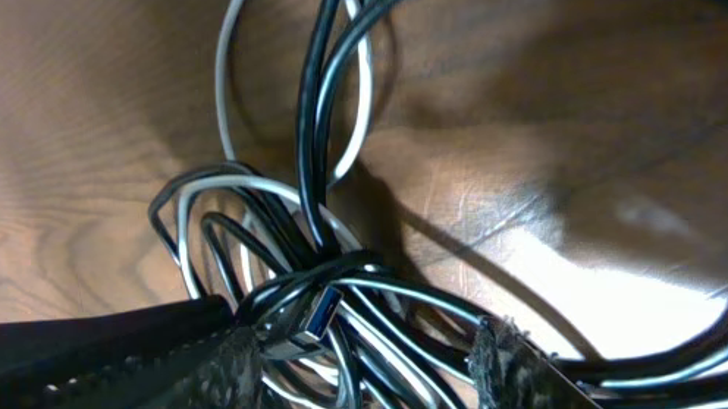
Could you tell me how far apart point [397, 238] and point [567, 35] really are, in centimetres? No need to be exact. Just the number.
7
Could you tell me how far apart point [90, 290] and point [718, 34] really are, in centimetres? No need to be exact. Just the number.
38
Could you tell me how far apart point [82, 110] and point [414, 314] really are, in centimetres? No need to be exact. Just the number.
21
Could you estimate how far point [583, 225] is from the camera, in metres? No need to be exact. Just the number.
0.10
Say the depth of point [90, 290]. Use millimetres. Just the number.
346
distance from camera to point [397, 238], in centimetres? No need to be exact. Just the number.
14
